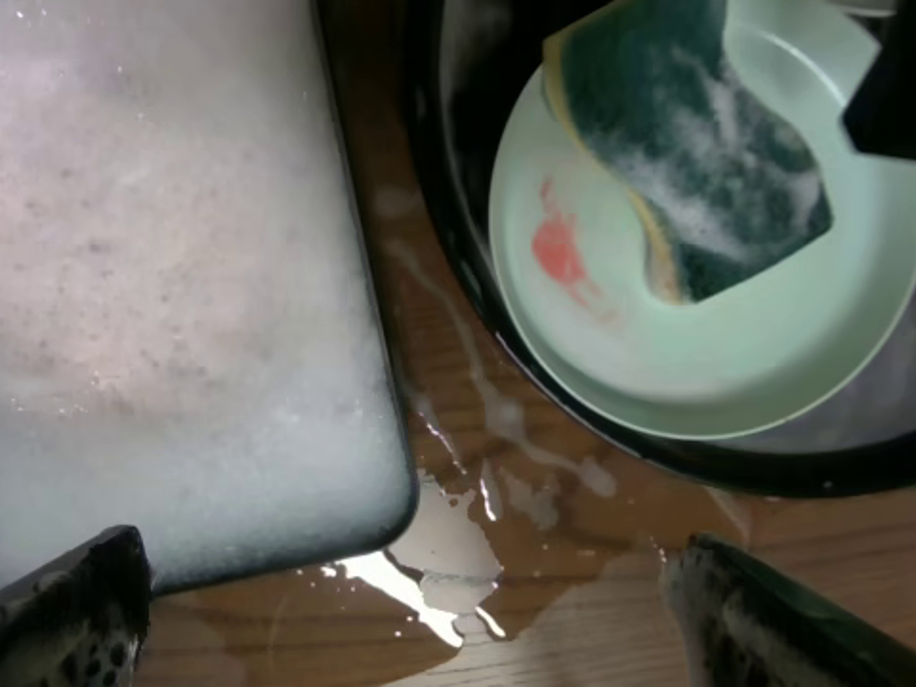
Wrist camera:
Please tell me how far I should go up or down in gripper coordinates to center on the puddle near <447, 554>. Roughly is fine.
14 centimetres down
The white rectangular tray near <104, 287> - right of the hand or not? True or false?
false
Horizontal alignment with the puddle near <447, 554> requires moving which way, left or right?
right
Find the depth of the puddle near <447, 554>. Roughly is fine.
28 centimetres
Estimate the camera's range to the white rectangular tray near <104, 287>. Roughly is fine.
25 centimetres
